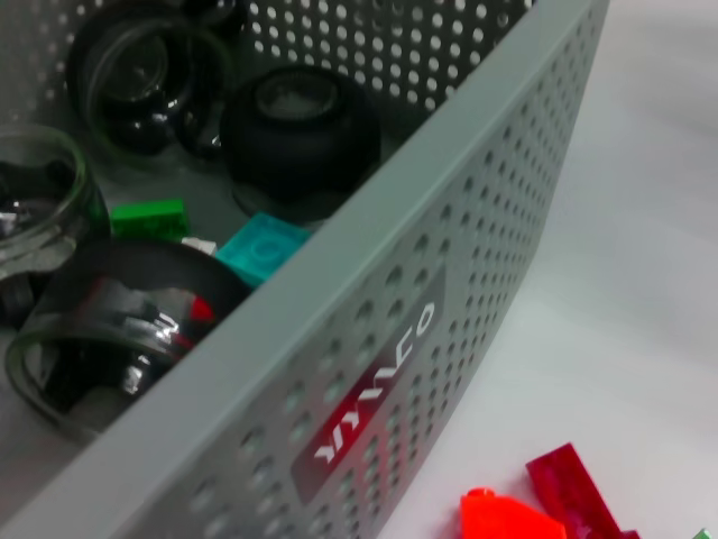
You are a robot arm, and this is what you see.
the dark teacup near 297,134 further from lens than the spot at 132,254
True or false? true
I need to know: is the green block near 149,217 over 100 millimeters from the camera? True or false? true
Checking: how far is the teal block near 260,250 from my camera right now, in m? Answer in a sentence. Along the camera's viewing axis, the teal block near 260,250 is 0.294 meters out.
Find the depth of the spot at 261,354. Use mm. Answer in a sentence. The spot at 261,354 appears at a camera distance of 86 millimeters.
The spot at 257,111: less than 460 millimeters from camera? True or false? true
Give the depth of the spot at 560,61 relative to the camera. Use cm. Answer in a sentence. Looking through the camera, the spot at 560,61 is about 17.4 centimeters away.
